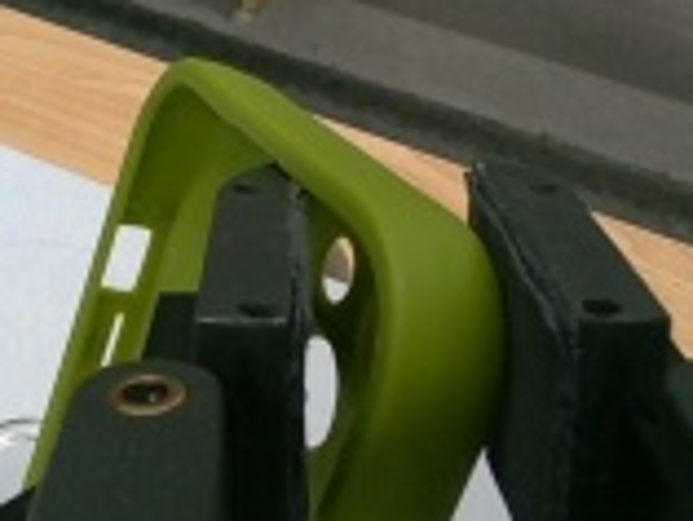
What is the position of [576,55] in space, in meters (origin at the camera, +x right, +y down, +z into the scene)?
(0.379, -0.341, 1.581)

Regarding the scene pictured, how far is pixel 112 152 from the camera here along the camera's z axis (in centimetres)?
35.8

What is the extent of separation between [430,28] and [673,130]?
1.378ft

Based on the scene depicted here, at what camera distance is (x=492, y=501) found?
25.3 centimetres

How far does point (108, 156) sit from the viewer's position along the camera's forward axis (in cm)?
35.5

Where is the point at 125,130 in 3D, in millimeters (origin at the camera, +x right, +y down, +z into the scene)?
(-86, -51, 367)

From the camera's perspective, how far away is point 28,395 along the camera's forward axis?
0.255 m

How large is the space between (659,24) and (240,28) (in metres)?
0.744

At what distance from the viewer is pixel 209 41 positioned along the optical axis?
1.488 m

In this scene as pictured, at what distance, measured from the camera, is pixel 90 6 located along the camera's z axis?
1.518m

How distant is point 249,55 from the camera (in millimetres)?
1476

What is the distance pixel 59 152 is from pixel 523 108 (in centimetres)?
119.3

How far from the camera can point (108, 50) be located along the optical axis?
0.403 m
